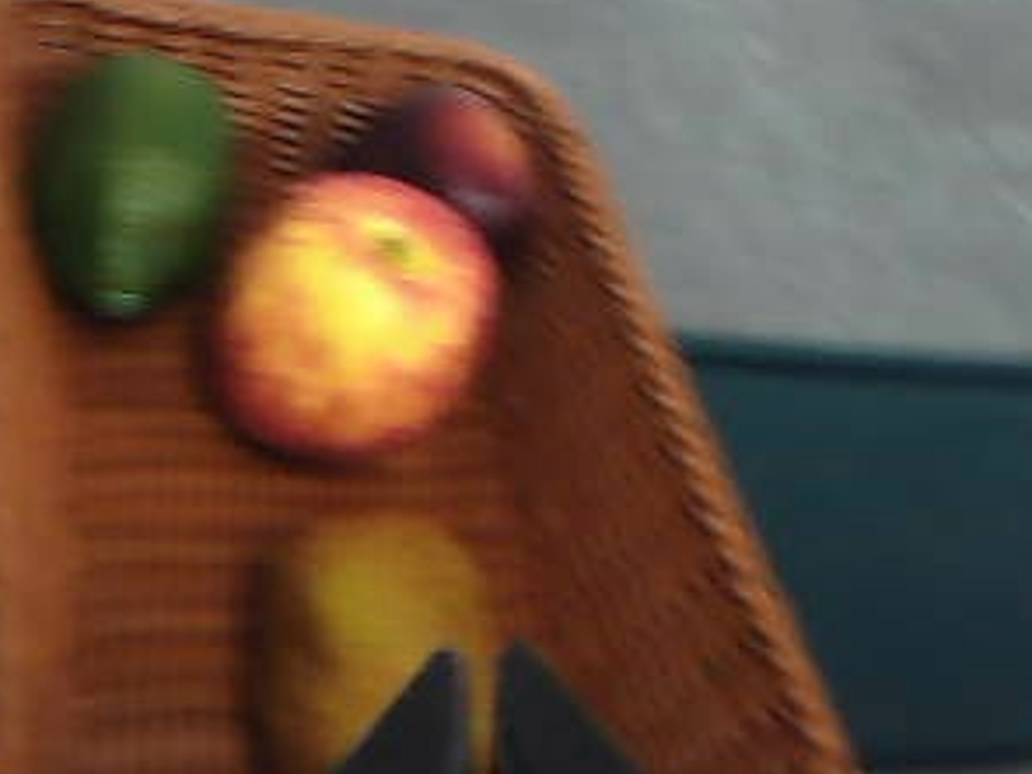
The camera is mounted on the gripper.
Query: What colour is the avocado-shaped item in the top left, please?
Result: It is dark green.
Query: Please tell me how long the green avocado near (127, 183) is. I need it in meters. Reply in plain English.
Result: It's about 0.075m long.
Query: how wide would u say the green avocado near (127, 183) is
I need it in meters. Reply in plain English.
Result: My estimate is 0.053m.
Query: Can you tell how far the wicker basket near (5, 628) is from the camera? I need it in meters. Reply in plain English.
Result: Approximately 0.307m.
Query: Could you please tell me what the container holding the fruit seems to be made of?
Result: Woven wicker or rattan
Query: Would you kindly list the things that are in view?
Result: There is a basket holding a green avocado, a red-and-yellow round fruit, a dark reddish-purple fruit and a yellowish oval fruit, with the dark gripper tips at the bottom.
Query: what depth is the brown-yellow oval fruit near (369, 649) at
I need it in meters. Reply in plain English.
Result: About 0.340m.
